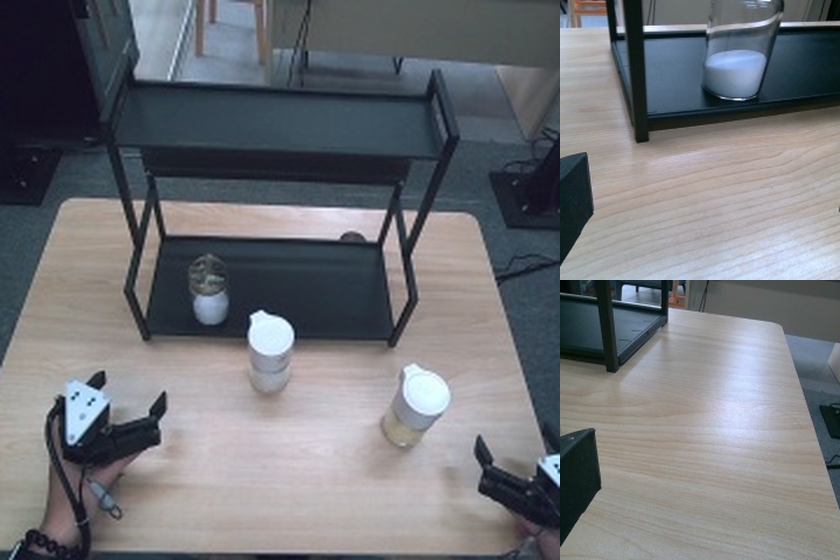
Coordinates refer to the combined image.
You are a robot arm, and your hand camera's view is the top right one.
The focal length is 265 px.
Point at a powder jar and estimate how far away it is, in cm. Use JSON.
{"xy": [742, 46], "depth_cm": 21.0}
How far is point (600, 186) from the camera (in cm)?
16.8
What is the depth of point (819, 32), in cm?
41.9
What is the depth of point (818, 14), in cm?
173.1
